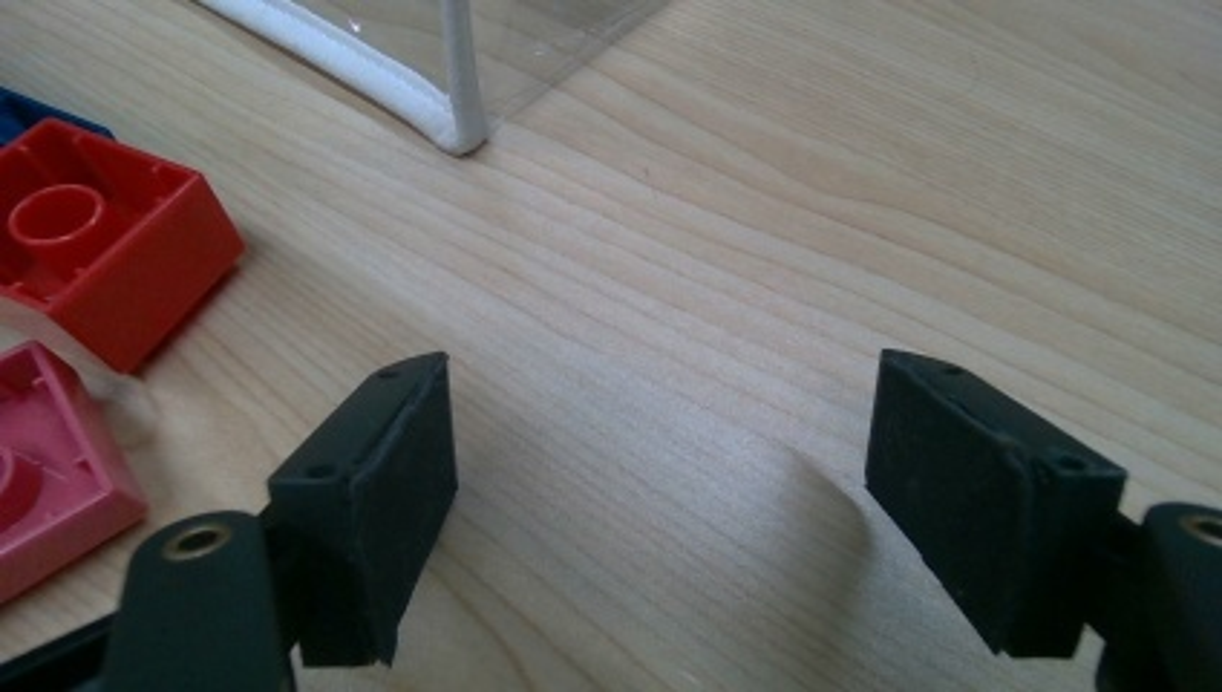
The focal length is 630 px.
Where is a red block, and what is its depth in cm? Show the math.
Pixel: (99, 246)
Opposite edges: (46, 312), (153, 155)
Span in the image = sqrt((153 - 46)^2 + (312 - 155)^2) = 190 px
Physical span ≈ 3.1 cm
Distance = focal length * physical span / span in the image = 630 * 3.1 / 190 = 10.3 cm
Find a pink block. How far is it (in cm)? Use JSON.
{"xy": [44, 474], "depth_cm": 9.4}
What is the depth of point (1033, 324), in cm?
13.1
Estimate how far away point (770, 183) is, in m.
0.147
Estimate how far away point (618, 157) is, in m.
0.147
